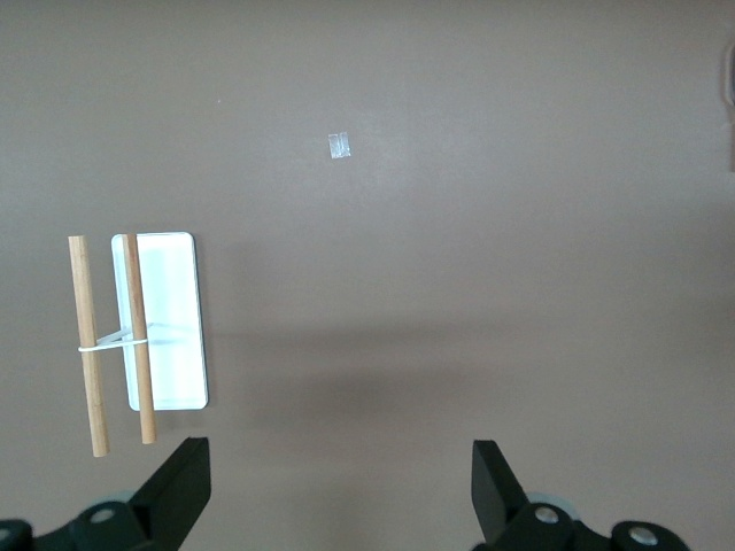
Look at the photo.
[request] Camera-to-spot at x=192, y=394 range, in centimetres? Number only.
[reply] 60.5
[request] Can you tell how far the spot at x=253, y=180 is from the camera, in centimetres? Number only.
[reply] 57.2
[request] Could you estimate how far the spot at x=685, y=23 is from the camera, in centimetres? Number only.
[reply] 54.0
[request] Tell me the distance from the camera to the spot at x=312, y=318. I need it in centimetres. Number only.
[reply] 59.5
